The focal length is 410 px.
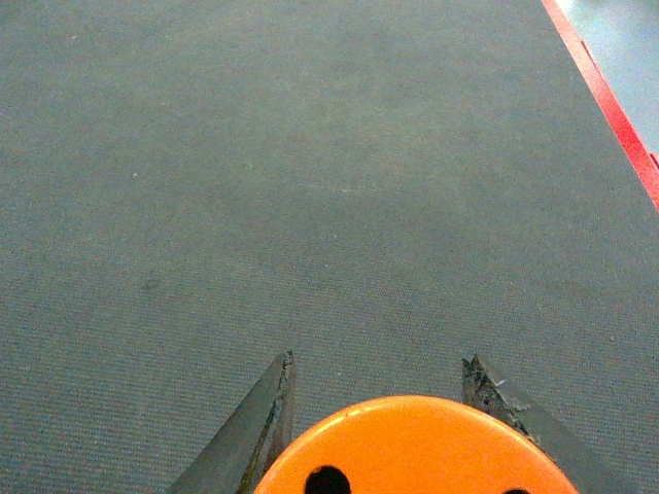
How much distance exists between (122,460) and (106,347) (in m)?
0.067

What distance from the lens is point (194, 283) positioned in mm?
273

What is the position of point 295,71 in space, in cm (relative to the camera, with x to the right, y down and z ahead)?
(-4.6, -21.2, 46.5)

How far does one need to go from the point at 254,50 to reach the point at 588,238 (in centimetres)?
41.1

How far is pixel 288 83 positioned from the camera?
445mm

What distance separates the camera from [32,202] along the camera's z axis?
0.310 metres

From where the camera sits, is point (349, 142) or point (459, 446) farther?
point (349, 142)

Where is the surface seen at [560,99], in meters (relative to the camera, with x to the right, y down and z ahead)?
(0.262, -0.185, 0.475)

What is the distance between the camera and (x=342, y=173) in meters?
0.354

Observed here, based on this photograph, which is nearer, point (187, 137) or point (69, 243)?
point (69, 243)

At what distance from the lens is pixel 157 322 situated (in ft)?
0.835

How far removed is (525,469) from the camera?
0.218 feet

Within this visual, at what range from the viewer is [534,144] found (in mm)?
408

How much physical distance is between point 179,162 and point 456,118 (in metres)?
0.277

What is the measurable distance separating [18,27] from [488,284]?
59.0 centimetres

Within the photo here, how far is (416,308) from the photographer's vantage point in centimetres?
27.3

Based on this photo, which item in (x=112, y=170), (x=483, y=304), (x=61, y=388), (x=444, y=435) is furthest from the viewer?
(x=112, y=170)

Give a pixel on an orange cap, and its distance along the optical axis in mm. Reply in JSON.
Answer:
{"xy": [412, 448], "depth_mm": 60}
